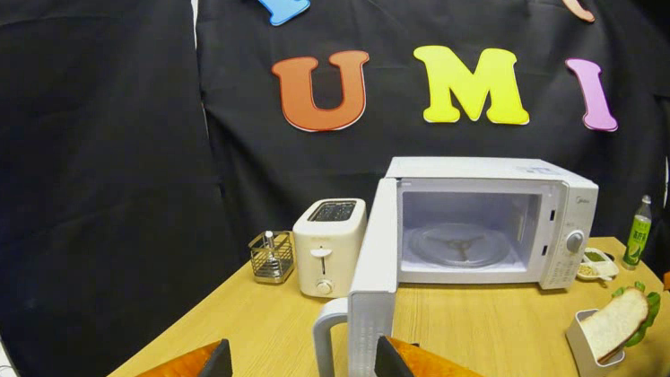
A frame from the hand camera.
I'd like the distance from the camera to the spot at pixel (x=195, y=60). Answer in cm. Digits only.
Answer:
82
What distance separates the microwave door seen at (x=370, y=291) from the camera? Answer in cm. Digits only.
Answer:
16
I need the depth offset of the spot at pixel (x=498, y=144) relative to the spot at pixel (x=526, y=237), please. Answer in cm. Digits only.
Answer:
32
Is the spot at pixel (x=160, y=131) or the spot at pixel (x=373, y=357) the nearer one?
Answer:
spot at pixel (x=373, y=357)
